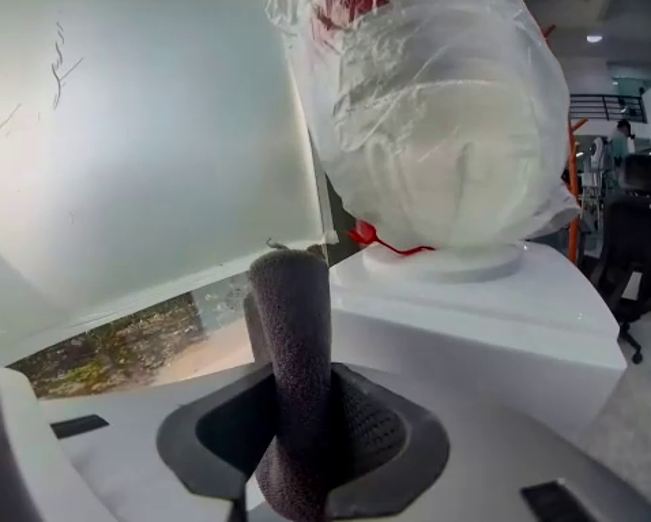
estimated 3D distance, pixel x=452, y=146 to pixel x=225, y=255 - 23 inches
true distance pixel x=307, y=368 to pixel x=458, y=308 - 4 inches
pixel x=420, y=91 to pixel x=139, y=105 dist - 26 inches
